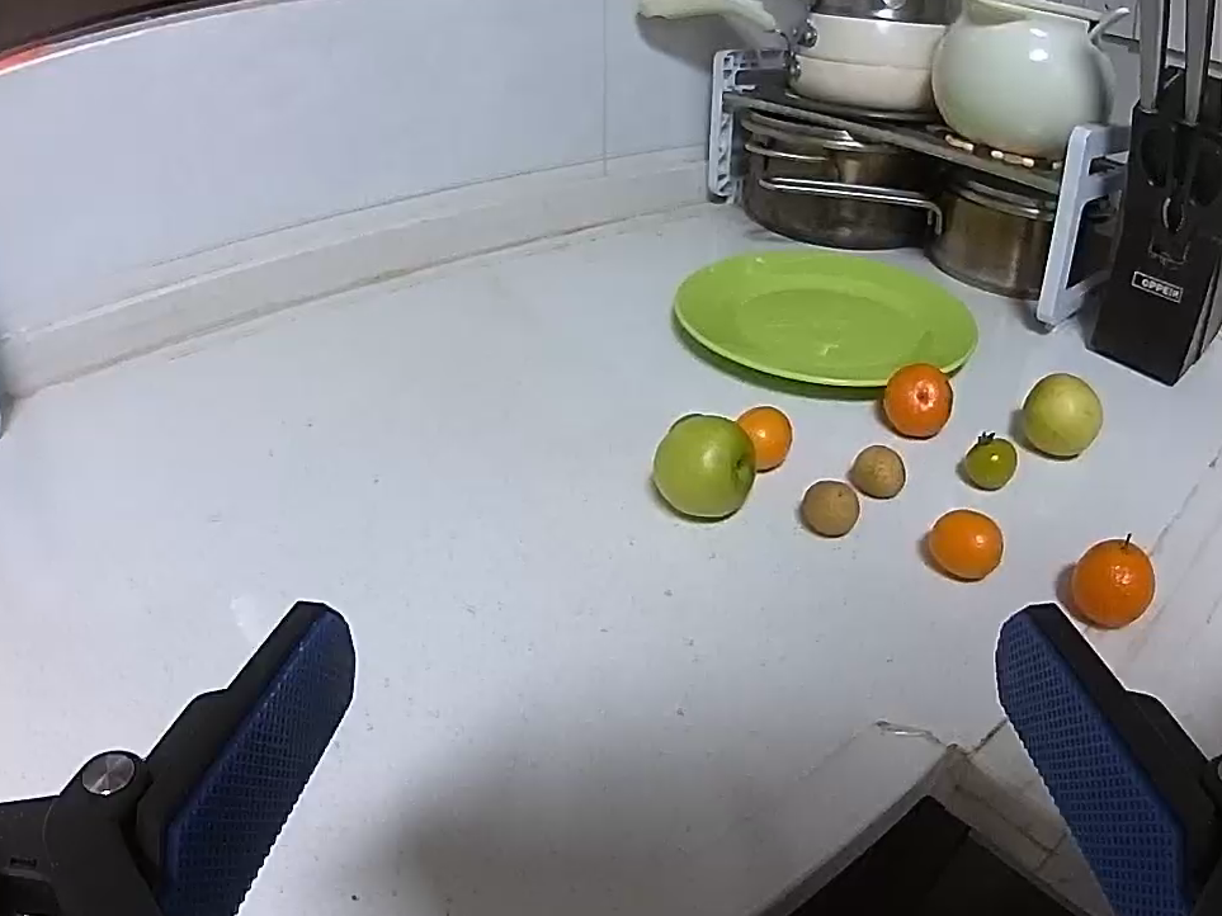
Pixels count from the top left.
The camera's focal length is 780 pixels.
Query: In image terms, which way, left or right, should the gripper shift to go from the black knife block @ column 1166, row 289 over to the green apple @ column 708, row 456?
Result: left
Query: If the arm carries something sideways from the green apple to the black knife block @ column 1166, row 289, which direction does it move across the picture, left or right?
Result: right
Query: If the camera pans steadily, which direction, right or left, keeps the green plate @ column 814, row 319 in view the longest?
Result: right
